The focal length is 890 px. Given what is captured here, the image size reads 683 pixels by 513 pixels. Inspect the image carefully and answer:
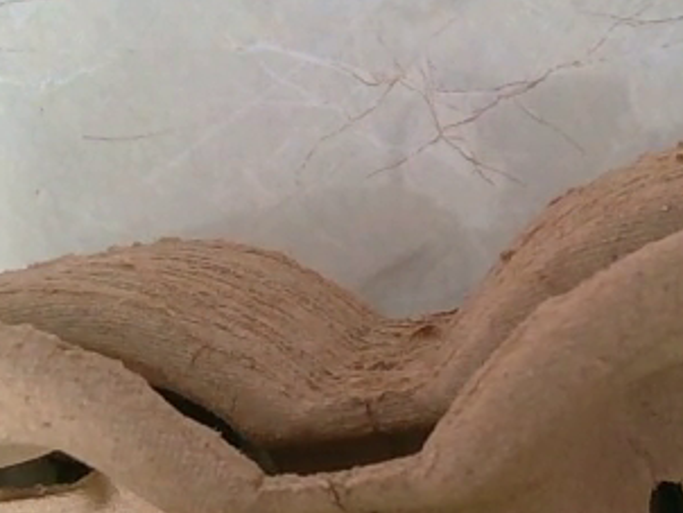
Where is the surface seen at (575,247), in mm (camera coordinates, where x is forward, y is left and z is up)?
(79, -21, 1)

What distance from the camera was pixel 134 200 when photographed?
188 mm

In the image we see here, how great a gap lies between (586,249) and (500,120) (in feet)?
0.317

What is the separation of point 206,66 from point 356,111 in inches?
1.21

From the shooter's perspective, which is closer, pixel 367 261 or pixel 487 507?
pixel 487 507

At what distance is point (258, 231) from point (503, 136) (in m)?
0.052

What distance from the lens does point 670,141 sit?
164 millimetres

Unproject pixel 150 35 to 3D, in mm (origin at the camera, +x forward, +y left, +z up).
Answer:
(183, 37, 43)

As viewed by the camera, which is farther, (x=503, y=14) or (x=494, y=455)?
(x=503, y=14)

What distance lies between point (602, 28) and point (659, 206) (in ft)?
0.327

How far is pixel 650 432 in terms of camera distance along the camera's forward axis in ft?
0.277

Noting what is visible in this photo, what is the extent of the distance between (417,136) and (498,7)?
28 mm

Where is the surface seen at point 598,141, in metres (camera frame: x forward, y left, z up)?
(0.166, -0.048, 0.021)

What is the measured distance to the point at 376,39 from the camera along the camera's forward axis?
17.3 cm

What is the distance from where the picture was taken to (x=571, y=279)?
7.7cm

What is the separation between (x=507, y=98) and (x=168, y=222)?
2.85 inches

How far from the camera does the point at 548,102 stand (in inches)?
6.60

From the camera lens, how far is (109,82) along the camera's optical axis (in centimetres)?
18.6

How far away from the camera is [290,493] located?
7.2 centimetres

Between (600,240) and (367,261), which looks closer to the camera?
(600,240)

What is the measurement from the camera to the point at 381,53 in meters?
0.173
